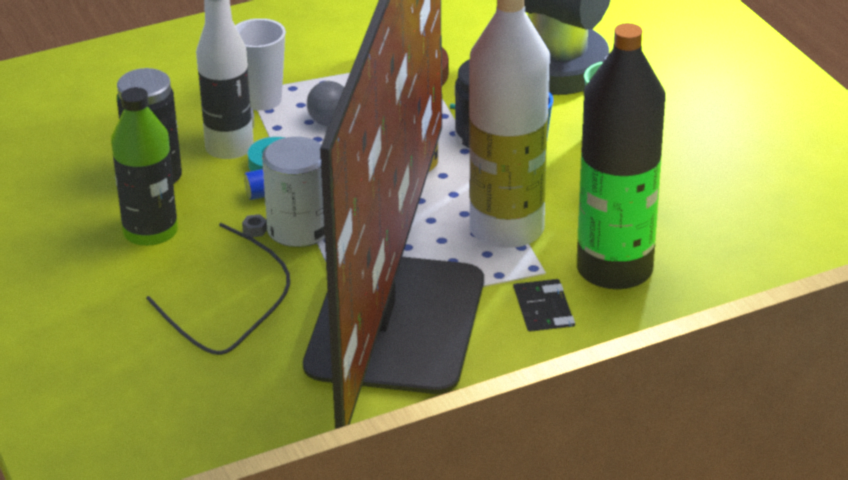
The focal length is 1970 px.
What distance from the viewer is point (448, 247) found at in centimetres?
227.1

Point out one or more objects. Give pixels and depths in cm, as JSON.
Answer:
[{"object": "bottle", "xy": [620, 166], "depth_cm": 210.8}]

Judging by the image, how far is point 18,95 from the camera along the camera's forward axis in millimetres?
2547

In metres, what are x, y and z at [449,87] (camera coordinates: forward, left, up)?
(2.549, -0.033, 0.198)

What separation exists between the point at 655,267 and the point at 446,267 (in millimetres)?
239

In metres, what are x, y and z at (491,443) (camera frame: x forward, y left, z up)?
(1.739, -0.060, -0.180)

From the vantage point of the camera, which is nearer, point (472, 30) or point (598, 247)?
point (598, 247)

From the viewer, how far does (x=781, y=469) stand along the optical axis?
76.59 inches

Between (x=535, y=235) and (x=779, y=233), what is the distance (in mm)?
285

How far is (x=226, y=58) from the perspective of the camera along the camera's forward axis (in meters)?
2.34

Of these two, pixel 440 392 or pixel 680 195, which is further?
pixel 680 195

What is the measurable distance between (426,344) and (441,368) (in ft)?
0.14

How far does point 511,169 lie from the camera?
2.20 metres

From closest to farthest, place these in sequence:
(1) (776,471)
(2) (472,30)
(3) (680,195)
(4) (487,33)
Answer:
1. (1) (776,471)
2. (4) (487,33)
3. (3) (680,195)
4. (2) (472,30)

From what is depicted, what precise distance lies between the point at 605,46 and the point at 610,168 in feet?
1.58

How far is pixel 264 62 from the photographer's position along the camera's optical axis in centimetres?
245.6

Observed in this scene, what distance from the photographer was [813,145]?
2432mm

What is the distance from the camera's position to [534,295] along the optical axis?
2200mm
